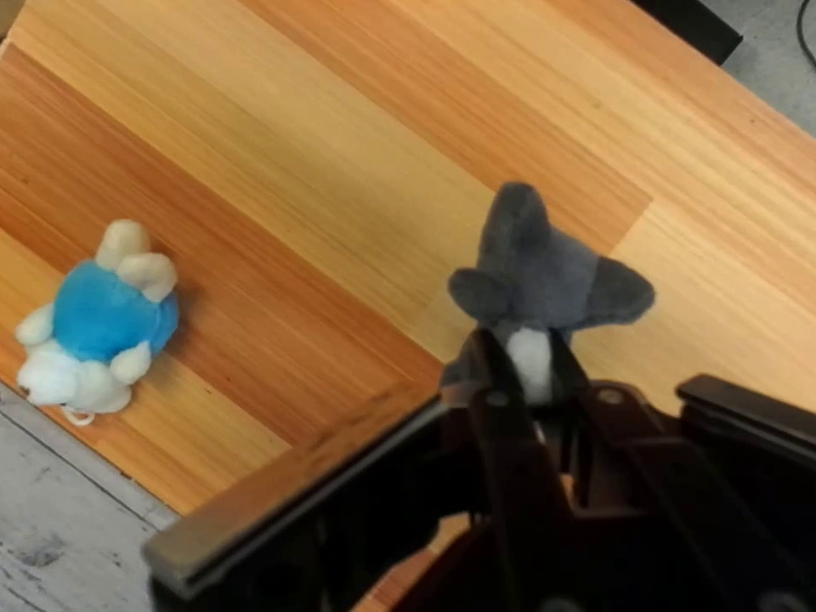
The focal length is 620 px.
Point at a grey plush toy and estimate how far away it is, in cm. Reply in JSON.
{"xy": [537, 271], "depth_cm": 17.2}
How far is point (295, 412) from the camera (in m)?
0.243
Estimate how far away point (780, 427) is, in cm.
11.5
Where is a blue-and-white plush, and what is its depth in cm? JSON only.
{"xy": [104, 315], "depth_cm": 20.8}
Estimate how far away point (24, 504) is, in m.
0.209
